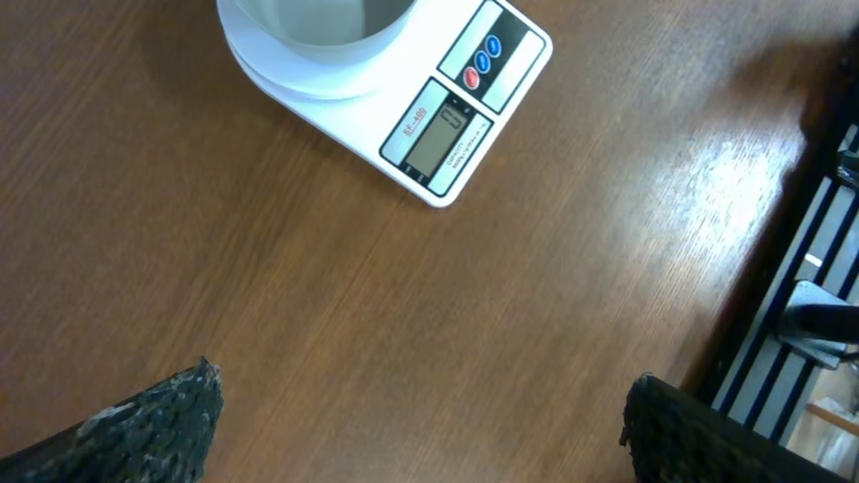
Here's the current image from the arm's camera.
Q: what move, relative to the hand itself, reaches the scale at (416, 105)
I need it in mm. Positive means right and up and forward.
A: [-9, +24, +245]
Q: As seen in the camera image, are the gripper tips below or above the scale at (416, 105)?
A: below
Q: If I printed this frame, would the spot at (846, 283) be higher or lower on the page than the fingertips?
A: higher
